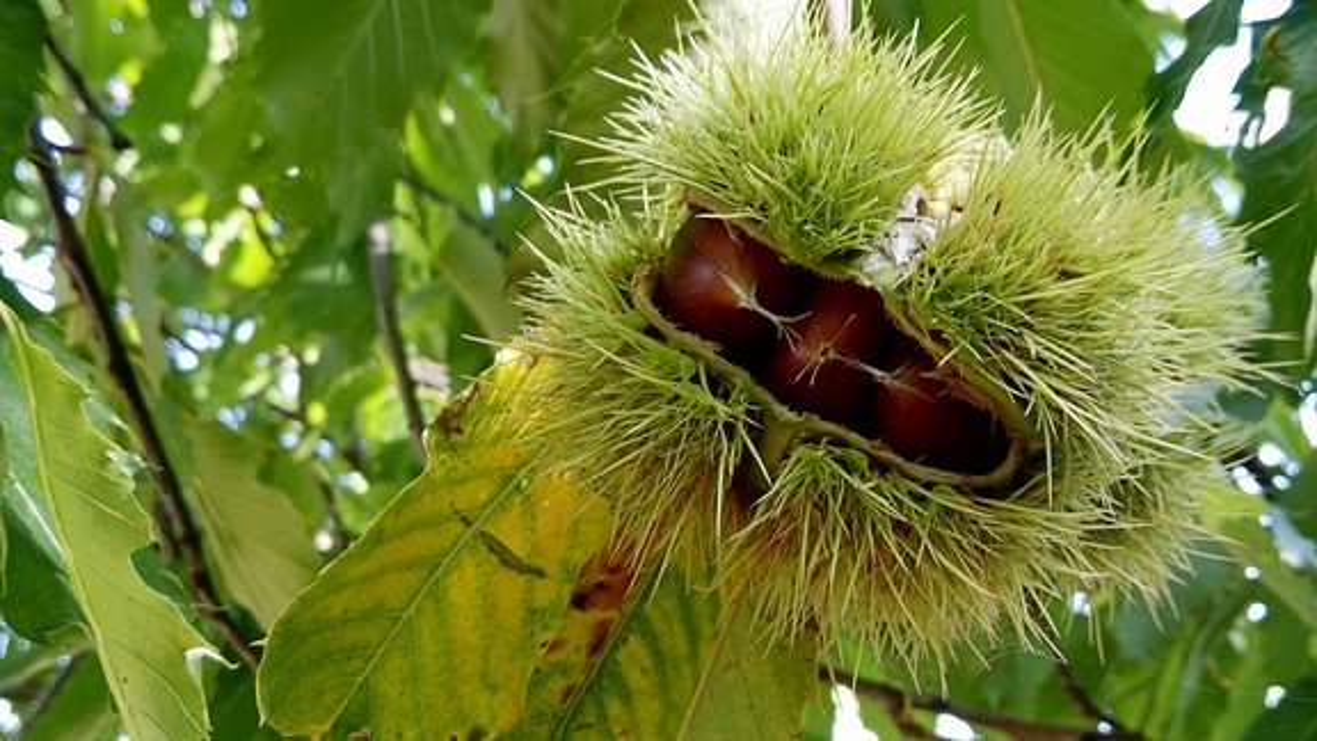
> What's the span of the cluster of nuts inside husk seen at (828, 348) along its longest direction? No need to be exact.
roughly 2 in
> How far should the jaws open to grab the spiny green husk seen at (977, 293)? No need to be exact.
roughly 3 in
